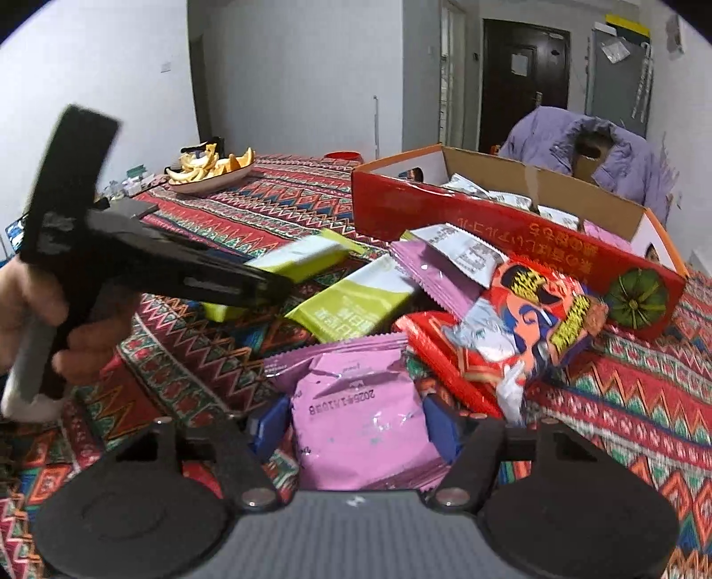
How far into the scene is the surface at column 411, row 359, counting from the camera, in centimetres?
roughly 20.4 centimetres
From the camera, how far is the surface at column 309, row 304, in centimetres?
roughly 21.0 centimetres
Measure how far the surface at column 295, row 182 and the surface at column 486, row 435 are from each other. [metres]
roughly 0.527 metres
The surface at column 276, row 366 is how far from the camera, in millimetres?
roughly 133 millimetres
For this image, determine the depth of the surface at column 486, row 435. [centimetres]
roughly 8.1 centimetres
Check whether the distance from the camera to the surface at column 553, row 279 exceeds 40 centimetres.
no
